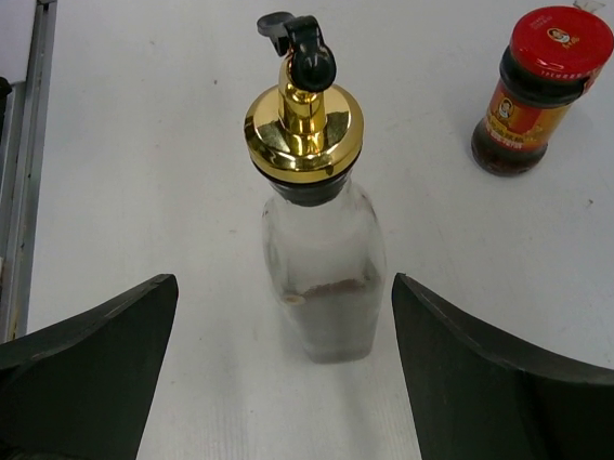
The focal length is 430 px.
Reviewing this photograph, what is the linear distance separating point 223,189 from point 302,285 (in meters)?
0.270

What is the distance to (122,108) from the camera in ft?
1.623

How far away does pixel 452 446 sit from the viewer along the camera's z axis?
0.304 feet

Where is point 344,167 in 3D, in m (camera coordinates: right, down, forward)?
(0.011, -0.018, 0.120)

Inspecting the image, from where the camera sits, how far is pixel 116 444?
0.334ft

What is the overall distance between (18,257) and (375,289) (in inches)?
15.39

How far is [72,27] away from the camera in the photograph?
57.3 cm

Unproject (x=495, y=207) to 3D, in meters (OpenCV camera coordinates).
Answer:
(0.174, -0.021, 0.392)

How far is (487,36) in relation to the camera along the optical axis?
48.9 cm

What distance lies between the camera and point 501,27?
493 millimetres

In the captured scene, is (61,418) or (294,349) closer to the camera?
(61,418)

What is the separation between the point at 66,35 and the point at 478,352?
0.666 metres

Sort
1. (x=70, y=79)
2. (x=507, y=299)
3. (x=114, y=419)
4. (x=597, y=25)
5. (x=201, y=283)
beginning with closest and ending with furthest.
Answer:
1. (x=114, y=419)
2. (x=597, y=25)
3. (x=507, y=299)
4. (x=201, y=283)
5. (x=70, y=79)

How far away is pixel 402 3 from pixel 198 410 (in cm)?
51.0

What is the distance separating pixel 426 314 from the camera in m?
0.112

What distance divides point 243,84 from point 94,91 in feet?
0.608

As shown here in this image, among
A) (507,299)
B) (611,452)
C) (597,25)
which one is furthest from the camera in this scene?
(507,299)

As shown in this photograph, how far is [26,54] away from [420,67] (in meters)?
0.509

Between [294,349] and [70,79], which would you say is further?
[70,79]

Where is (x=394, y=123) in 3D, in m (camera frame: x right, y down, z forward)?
(0.092, -0.111, 0.446)

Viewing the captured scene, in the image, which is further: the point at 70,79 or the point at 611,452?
the point at 70,79

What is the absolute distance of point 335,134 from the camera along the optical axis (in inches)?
4.58

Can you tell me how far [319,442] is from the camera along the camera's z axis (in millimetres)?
318
